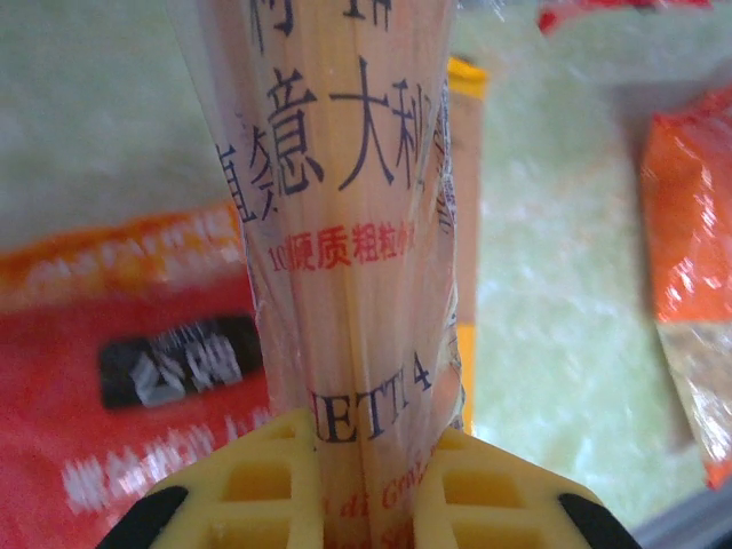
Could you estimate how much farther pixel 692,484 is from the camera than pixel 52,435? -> roughly 19.3 centimeters
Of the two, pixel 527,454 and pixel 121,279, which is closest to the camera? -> pixel 121,279
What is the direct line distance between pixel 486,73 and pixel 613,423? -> roughly 26.2 centimeters
